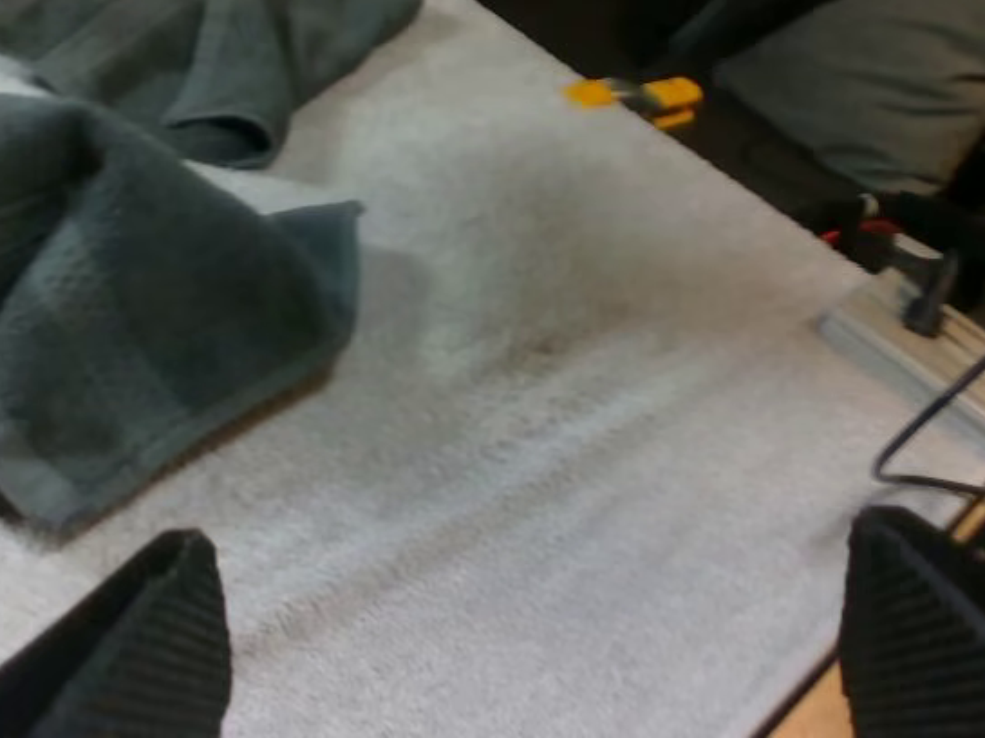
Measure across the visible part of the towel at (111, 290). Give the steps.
Real span: about 15.5 cm
Edges: (26, 518), (166, 147)
Span in the image = sqrt((166 - 26)^2 + (518 - 147)^2) = 397 px
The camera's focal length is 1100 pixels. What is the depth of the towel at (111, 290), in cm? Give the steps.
Distance from the camera = focal length * real span / span in the image = 1100 * 15.5 / 397 = 42.9 cm
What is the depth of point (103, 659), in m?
0.077
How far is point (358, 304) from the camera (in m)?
0.527
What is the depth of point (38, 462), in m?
0.437
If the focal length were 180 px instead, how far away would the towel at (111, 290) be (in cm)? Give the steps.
Distance from the camera = focal length * real span / span in the image = 180 * 15.5 / 397 = 7.0 cm
